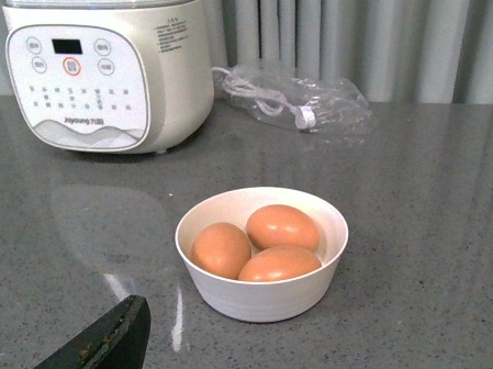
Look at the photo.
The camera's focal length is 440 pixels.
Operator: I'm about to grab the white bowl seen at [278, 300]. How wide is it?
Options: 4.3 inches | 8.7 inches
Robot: 4.3 inches
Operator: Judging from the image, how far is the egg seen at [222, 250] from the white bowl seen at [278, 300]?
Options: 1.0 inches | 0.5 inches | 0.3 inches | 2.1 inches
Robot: 2.1 inches
